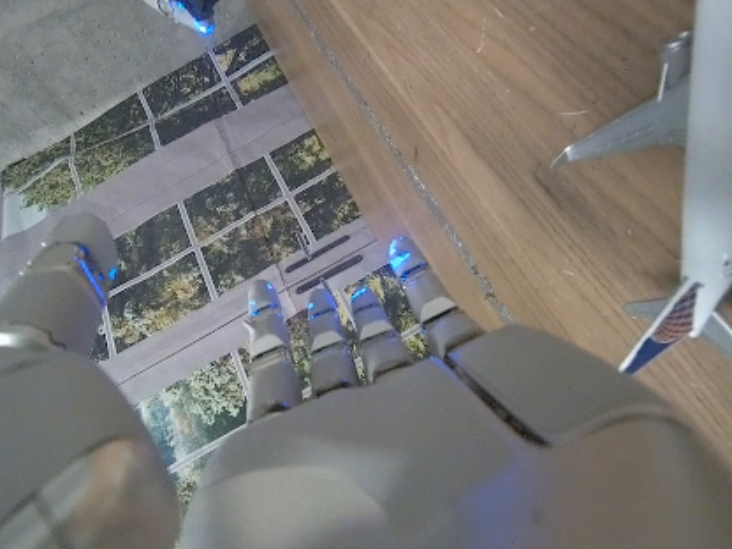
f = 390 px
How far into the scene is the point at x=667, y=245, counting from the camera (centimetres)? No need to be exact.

I'd estimate 18 centimetres.

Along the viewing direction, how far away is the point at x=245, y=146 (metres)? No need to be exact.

About 0.80 metres from the camera.

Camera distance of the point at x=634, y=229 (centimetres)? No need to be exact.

19 centimetres.

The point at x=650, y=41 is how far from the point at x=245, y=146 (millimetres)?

Around 756 millimetres, point to point.

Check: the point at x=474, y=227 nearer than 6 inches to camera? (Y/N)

N

